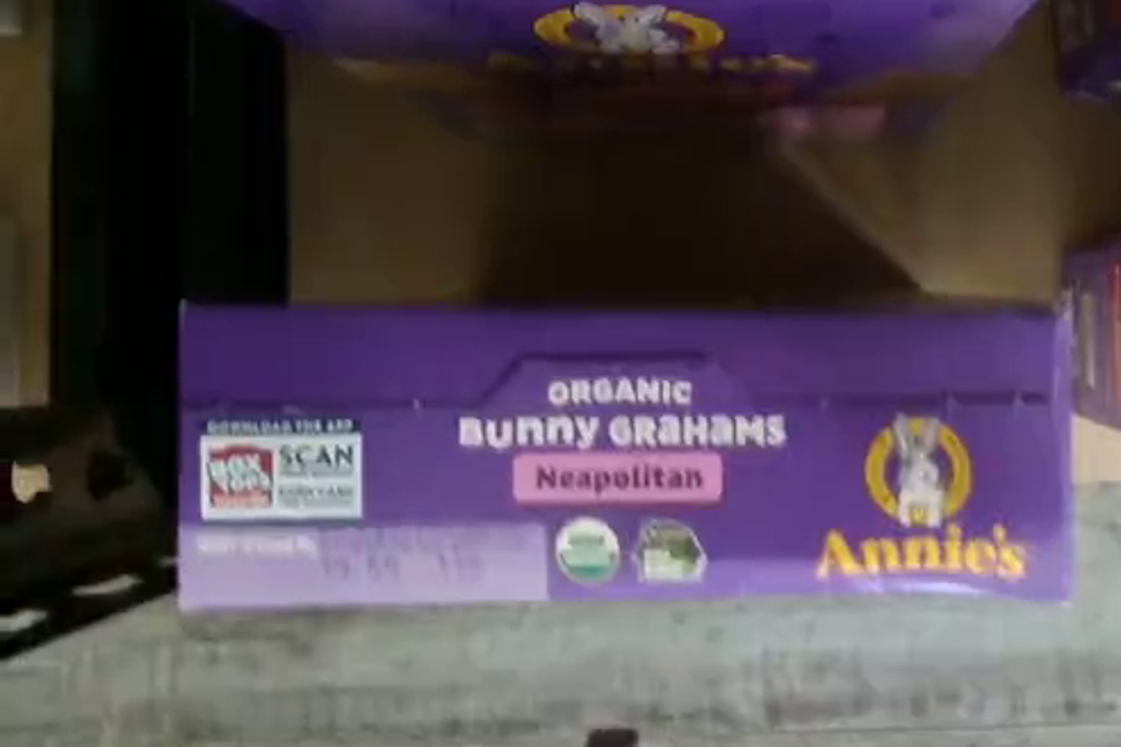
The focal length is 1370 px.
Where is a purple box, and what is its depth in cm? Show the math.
Location: (381, 456)
Edge pixels: (183, 457), (1067, 457)
Size in the image = 1067 - 183 = 884 px
True size ≈ 13.4 cm
Depth = focal length × true size / size in the image = 1370 × 13.4 / 884 = 20.8 cm
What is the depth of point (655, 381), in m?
0.208
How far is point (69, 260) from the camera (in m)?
0.356
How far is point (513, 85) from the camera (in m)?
0.302
